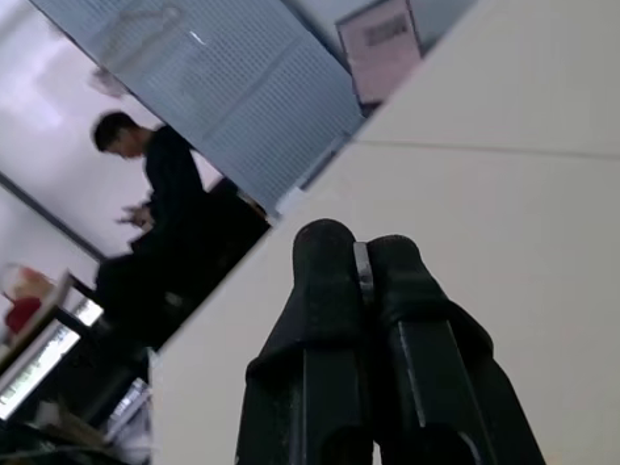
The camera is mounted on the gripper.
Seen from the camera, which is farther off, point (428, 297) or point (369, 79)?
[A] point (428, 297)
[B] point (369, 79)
[B] point (369, 79)
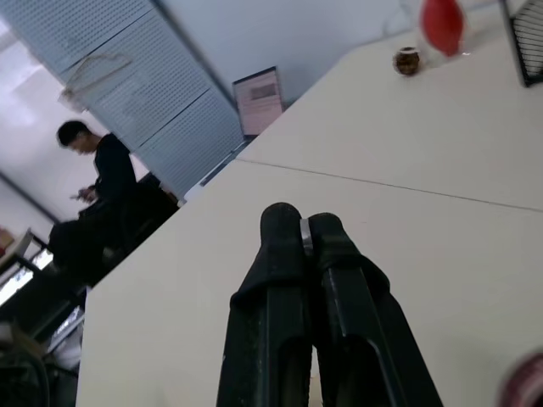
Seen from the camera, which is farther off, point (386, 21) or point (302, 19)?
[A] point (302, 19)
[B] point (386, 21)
[A] point (302, 19)
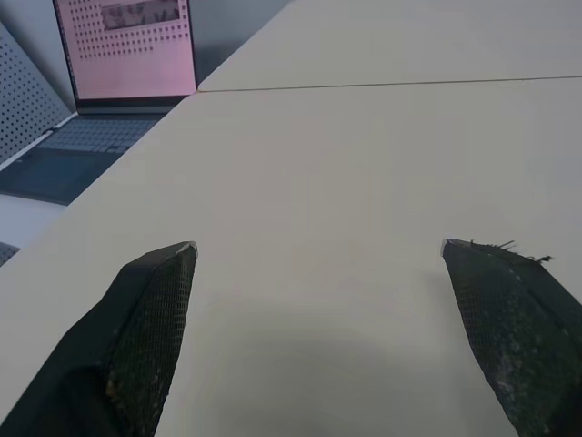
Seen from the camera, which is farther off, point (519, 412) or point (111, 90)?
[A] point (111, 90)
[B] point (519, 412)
[A] point (111, 90)
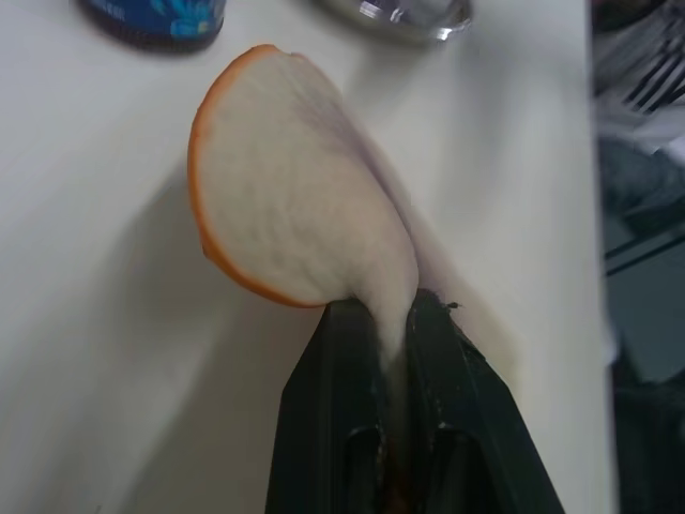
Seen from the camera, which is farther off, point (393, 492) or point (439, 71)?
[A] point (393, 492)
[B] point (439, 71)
[B] point (439, 71)
